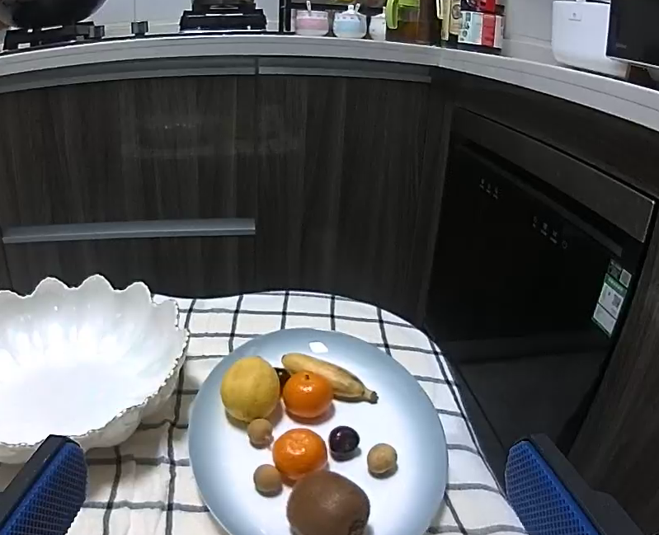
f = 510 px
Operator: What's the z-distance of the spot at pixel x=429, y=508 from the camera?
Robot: Roughly 0.367m from the viewpoint.
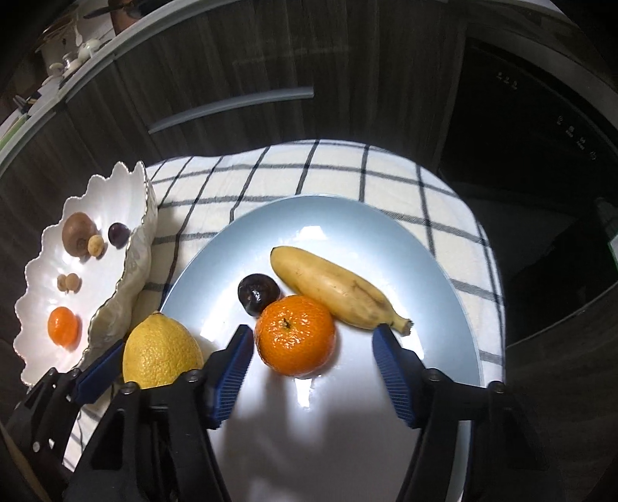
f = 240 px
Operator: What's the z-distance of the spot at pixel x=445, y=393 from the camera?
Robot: Roughly 0.062m from the viewpoint.
